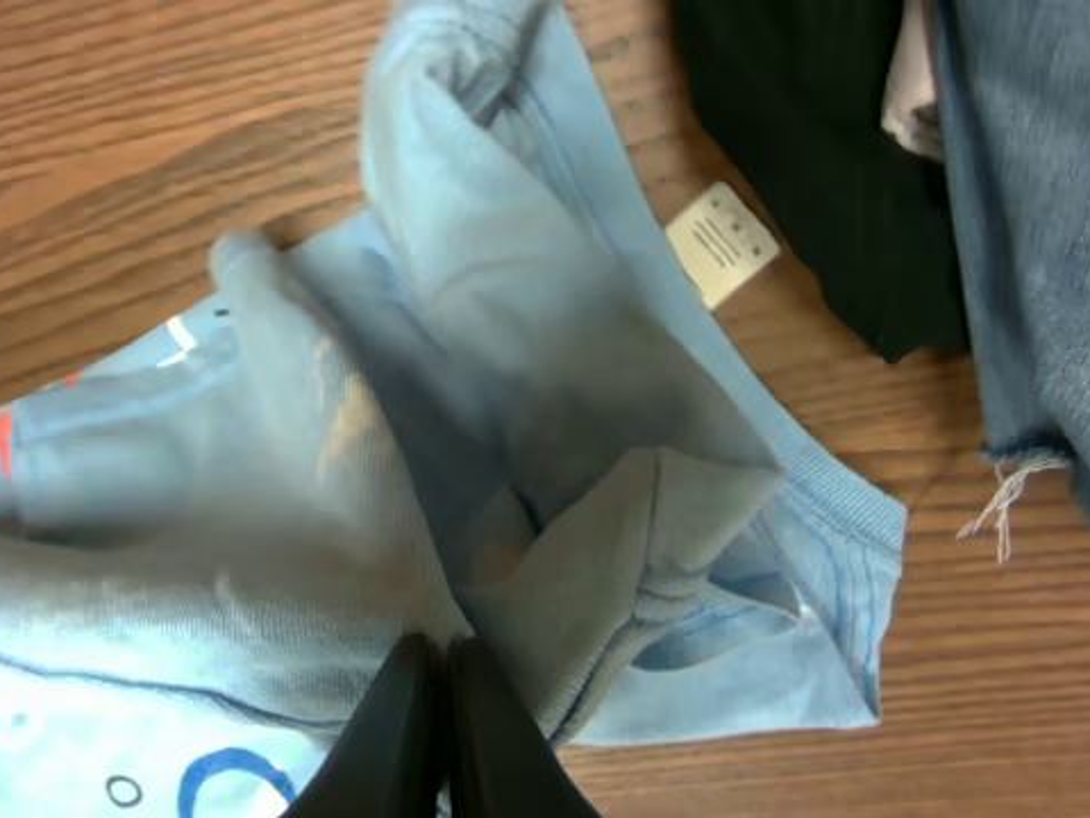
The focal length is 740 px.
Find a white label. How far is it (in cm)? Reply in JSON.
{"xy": [723, 239], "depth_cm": 20.3}
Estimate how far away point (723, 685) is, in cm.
22.3
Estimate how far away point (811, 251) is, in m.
0.173
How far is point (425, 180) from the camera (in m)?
0.191
